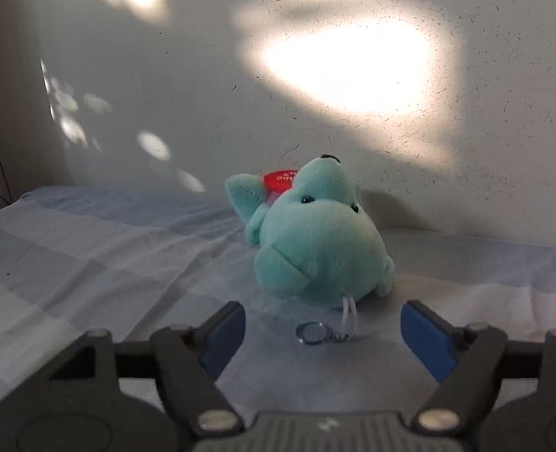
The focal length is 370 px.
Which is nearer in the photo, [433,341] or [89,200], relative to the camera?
[433,341]

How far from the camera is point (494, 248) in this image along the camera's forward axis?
8.86 inches

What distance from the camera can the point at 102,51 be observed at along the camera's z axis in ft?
1.016

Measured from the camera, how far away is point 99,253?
275 mm

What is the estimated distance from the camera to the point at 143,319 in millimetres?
204

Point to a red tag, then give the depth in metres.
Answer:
(280,179), 0.224 metres

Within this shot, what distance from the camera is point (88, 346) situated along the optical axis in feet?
0.263

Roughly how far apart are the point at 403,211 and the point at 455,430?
0.230 m

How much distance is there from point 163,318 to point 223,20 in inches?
8.29

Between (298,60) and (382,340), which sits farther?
(298,60)

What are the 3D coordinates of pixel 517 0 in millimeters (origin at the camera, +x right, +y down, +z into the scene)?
(138, -137, 159)

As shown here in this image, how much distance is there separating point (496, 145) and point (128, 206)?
32.2 centimetres

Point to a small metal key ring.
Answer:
(313, 332)

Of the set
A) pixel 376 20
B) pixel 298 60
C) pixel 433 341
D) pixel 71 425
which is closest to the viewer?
pixel 71 425

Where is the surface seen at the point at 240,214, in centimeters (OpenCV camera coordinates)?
(-2.3, -0.7, 22.9)

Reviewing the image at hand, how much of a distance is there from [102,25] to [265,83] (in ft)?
0.610

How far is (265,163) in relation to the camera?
297 mm

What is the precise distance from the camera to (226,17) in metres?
0.246

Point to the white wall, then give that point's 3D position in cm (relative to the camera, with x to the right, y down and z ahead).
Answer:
[521,102], at (15.1, -7.9, 19.1)

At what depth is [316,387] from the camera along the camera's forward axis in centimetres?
15.3
